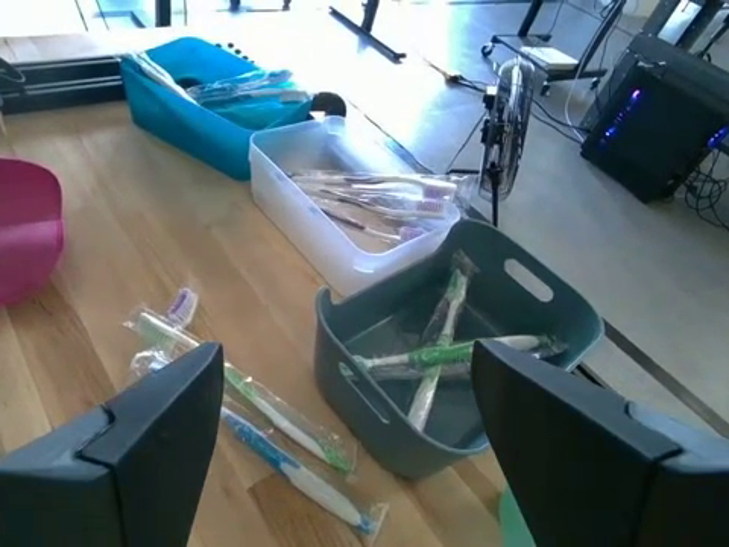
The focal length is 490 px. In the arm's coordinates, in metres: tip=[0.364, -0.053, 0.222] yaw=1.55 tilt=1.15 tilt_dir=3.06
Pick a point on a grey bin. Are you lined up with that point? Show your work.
Grey bin: pixel (453, 357)
Going straight down, the gripper lands: below the image
Offset right in the image ≈ 0.128 m
Offset up in the image ≈ 0.160 m
Image right, in the arm's axes = (cos(yaw), sin(yaw)) = (cos(1.55), sin(1.55)) = (0.021, 1.000)
Image up, in the arm's axes = (-sin(yaw), cos(yaw)) = (-1.000, 0.021)
Move = offset right · image right + offset up · image up = 0.128 · (0.021, 1.000) + 0.160 · (-1.000, 0.021) = (-0.157, 0.131) m
New position = tip + move = (0.364, -0.053) + (-0.157, 0.131) = (0.207, 0.078) m
Distance to move = √((-0.157)² + 0.131²) = 0.204 m
Lined up (within 0.02 m)? 0.204 ≥ 0.02, so no
